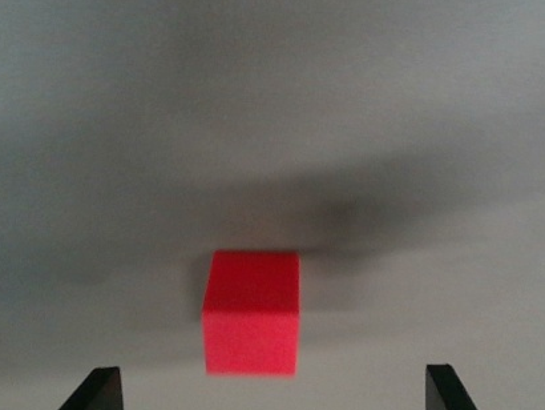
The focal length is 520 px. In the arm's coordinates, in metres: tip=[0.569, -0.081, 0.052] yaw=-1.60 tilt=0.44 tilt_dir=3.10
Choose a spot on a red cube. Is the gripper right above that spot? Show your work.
Red cube: at (253, 314)
Where the gripper would land: (279, 292)
Error right in the picture ≈ -0.009 m
Error up in the picture ≈ -0.003 m
Picture right, in the arm's axes = (cos(yaw), sin(yaw)) = (cos(-1.60), sin(-1.60)) = (-0.029, -1.000)
Picture up, in the arm's axes = (-sin(yaw), cos(yaw)) = (1.000, -0.029)
Move = error right * picture right + error up * picture up = -0.009 * (-0.029, -1.000) + (-0.003) * (1.000, -0.029) = (-0.003, 0.009) m
Goal = tip + move = (0.569, -0.081) + (-0.003, 0.009) = (0.566, -0.072) m
Length of the move = sqrt((-0.003)^2 + 0.009^2) = 0.009 m
Lined up (within 0.02 m)? 0.009 < 0.02, so yes
